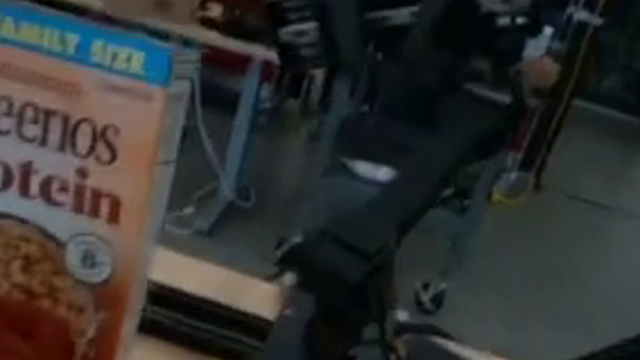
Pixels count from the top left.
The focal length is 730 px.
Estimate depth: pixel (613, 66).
556.6 cm

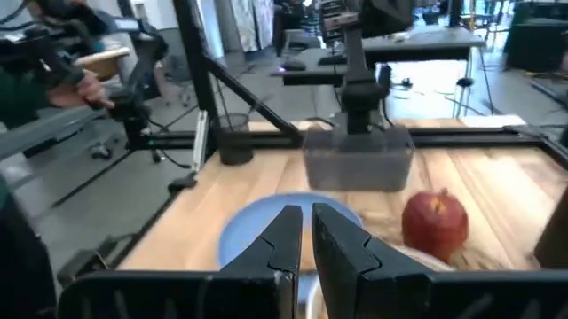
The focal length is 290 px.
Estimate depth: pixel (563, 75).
349.8 cm

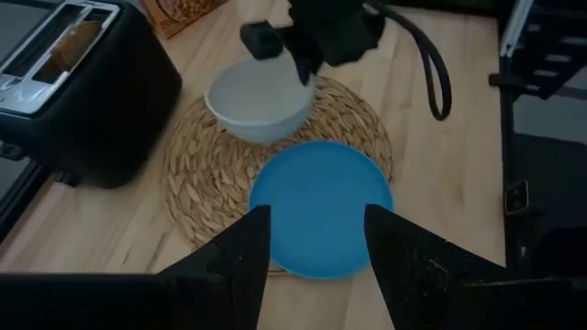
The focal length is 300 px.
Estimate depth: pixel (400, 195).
45.6 cm

